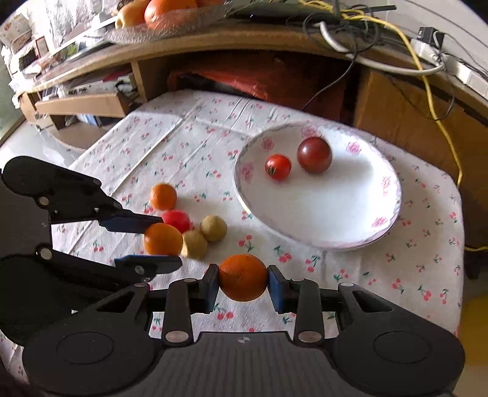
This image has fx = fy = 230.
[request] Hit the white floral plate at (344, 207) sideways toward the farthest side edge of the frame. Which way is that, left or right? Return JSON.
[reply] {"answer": "left"}
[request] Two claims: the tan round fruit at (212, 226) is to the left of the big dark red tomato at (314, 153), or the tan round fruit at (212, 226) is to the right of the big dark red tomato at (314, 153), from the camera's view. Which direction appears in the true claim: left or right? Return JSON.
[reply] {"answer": "left"}
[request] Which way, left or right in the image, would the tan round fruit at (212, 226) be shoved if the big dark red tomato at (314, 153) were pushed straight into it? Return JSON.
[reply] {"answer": "left"}
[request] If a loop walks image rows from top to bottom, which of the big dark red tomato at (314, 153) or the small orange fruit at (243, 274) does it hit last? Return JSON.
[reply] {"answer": "the small orange fruit"}
